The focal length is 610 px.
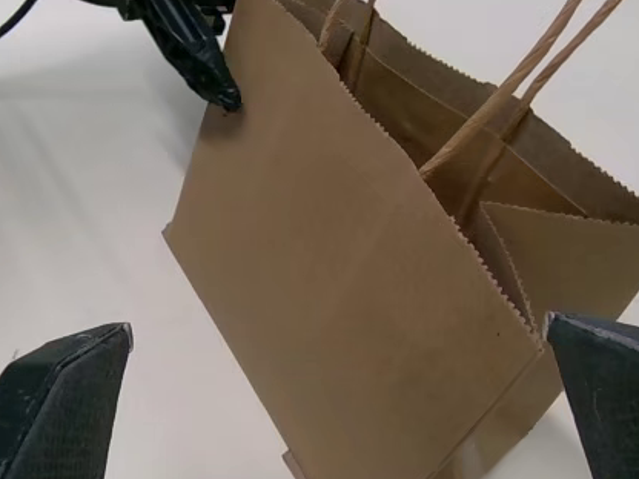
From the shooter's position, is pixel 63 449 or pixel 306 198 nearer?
pixel 63 449

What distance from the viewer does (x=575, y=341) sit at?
9.5 cm

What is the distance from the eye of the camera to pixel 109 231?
331 mm

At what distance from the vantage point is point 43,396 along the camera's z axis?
0.067m

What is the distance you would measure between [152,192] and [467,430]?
24.3 cm

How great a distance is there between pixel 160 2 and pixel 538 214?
0.190m

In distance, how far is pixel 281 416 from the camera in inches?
10.11

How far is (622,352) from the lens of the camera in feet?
0.270

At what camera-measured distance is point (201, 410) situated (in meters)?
0.268

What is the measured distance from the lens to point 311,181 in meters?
0.227

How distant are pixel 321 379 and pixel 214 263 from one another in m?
0.089

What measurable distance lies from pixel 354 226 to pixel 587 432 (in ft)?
0.409

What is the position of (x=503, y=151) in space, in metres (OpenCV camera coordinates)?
(0.062, -0.030, 0.211)

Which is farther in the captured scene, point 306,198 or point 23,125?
point 23,125

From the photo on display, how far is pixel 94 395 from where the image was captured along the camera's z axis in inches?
3.22

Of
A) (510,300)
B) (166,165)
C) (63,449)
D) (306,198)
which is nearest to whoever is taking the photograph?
(63,449)

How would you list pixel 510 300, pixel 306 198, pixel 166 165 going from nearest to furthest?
pixel 510 300, pixel 306 198, pixel 166 165

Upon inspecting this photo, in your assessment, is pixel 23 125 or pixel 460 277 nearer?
pixel 460 277

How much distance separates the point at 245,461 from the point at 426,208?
14.4cm

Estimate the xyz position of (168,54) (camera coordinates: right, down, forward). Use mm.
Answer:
(-67, -82, 268)

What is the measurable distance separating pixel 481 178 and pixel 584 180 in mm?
34

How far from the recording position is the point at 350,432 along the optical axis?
0.220 meters

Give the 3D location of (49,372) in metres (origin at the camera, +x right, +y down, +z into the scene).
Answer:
(-0.033, 0.016, 0.071)
